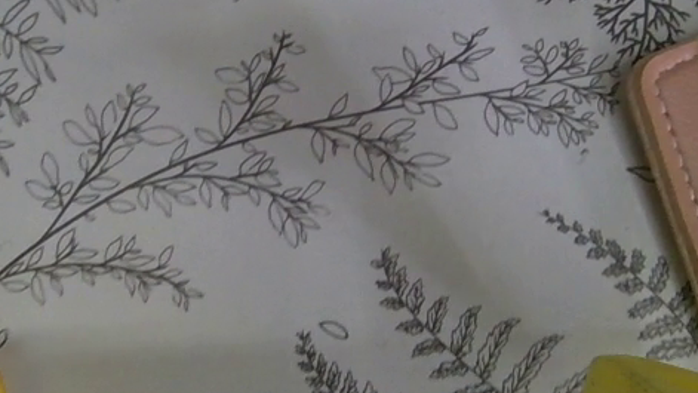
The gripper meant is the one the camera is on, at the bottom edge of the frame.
What is the distance that the fingertips are from the card holder near (688, 97)?
Answer: 0.080 m
